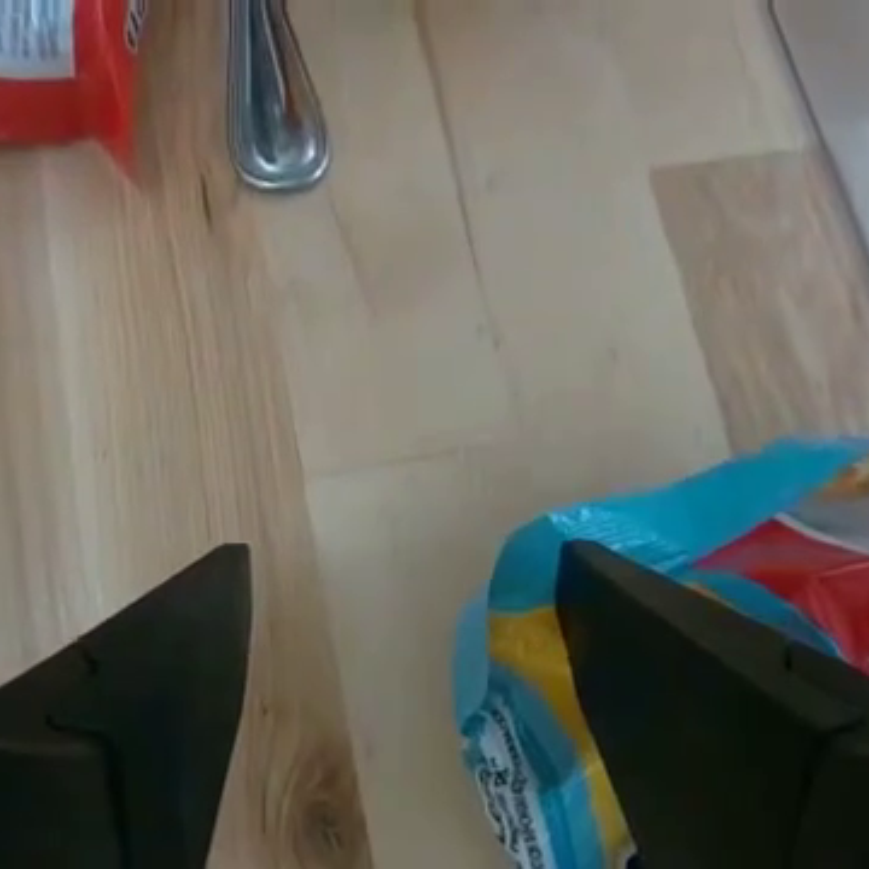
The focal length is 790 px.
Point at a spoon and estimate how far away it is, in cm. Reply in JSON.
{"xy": [269, 97], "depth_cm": 17.1}
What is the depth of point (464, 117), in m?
0.175
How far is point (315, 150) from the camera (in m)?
0.169
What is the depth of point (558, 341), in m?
0.164
